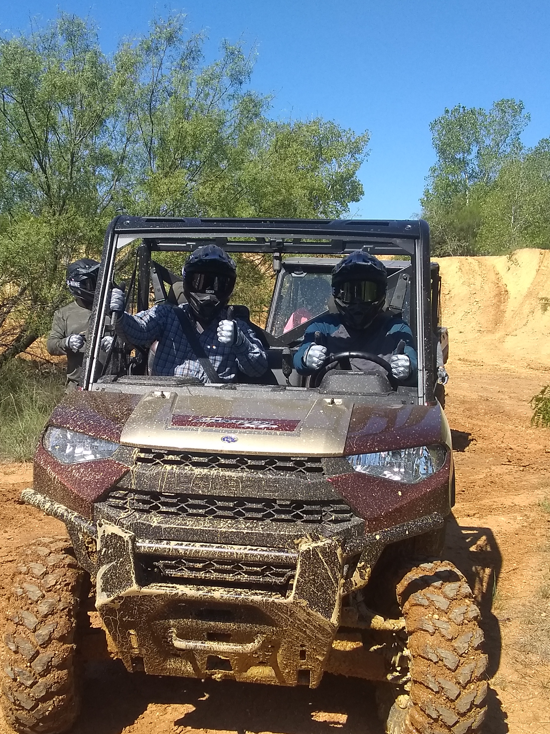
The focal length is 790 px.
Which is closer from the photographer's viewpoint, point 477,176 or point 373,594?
point 373,594

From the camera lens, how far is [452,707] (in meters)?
3.09

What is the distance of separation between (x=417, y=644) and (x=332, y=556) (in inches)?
23.6

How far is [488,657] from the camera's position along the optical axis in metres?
4.41

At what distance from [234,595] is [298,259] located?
19.7ft

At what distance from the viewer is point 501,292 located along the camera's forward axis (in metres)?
31.5

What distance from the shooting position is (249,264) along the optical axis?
1184cm

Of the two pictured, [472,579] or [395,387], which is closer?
[395,387]

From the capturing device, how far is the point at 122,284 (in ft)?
14.9

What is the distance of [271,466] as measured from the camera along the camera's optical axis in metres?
3.05

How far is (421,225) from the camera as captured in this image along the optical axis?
3.95 meters

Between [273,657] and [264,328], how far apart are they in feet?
22.1

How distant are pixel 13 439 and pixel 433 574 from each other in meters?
6.80

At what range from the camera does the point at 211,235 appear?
13.4 feet

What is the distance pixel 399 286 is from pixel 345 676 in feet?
14.9

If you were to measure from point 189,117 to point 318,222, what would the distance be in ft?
31.0

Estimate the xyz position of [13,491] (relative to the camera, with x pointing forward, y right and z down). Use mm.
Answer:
(7568, -2538, 1204)

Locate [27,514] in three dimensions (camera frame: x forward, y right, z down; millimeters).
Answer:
(6830, -2170, 1289)

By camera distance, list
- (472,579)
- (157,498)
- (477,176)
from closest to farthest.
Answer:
(157,498), (472,579), (477,176)

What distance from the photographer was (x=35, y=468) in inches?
132

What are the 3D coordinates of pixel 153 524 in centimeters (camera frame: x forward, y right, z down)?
(294, -46, 59)

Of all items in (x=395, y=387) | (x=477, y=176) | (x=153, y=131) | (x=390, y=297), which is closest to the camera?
(x=395, y=387)

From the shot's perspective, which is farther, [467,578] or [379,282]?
[467,578]
